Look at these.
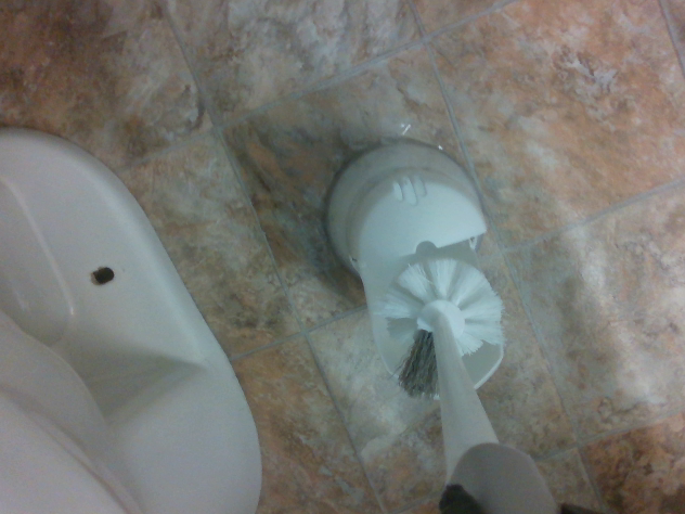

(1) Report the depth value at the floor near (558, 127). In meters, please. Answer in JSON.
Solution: {"value_m": 0.567}
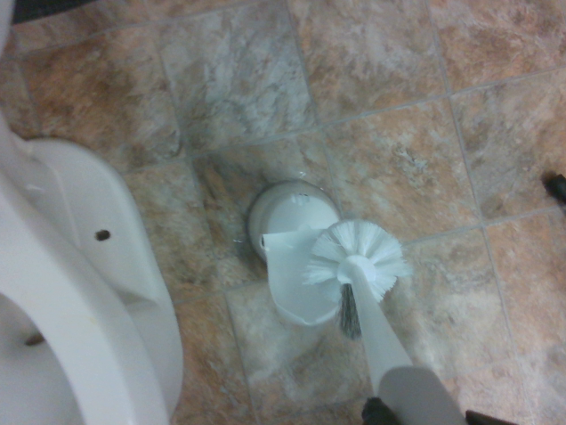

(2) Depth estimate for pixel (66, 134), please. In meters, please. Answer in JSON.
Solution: {"value_m": 0.774}
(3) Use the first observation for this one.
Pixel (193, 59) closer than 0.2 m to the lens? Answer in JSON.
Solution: {"value": false}
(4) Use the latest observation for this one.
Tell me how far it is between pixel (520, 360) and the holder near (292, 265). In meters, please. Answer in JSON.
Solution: {"value_m": 0.385}
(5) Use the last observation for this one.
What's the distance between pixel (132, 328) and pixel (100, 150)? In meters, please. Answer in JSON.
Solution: {"value_m": 0.391}
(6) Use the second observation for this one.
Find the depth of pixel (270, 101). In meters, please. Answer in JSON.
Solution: {"value_m": 0.780}
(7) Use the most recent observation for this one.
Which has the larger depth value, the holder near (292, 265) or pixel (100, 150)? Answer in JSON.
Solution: {"value": "pixel (100, 150)"}
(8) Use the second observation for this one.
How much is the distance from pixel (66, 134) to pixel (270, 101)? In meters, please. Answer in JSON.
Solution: {"value_m": 0.295}
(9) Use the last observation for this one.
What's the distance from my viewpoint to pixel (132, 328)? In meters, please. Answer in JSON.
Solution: {"value_m": 0.458}
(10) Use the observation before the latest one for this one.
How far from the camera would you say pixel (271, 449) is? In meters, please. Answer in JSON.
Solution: {"value_m": 0.626}
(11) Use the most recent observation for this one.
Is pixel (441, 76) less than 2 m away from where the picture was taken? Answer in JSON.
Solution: {"value": true}
